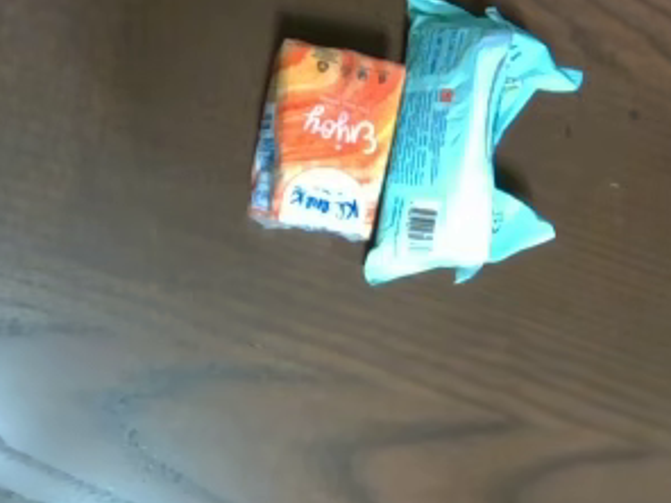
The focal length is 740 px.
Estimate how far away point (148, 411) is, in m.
0.336
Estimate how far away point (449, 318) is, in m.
0.361
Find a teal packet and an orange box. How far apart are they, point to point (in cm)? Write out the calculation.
Teal packet: pixel (459, 223), depth ≈ 31.3 cm
Orange box: pixel (334, 98), depth ≈ 29.7 cm
Offset across the image ≈ 7.3 cm
Depth offset = 31.3 - 29.7 = 1.6 cm
Total distance = sqrt(offset across the image^2 + depth offset^2) = sqrt(7.3^2 + 1.6^2) = 7.5 cm
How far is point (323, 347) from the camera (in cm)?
34.9
